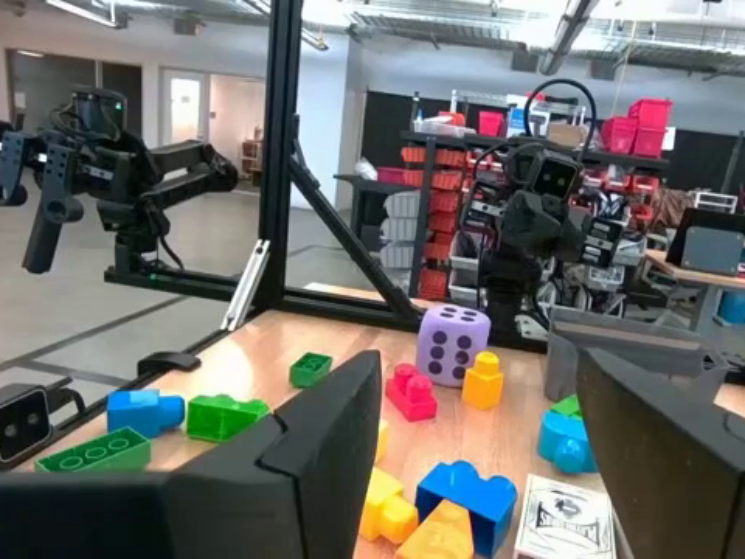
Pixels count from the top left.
If the arm picks up objects in order from the right of the image to the left, which does it grab first, the green studded plastic brick at x=118, y=452 or the blue brick at x=452, y=482?
The blue brick

In pixel coordinates, is x of the blue brick at x=452, y=482 minus x of the green studded plastic brick at x=118, y=452 positive or negative?
Positive

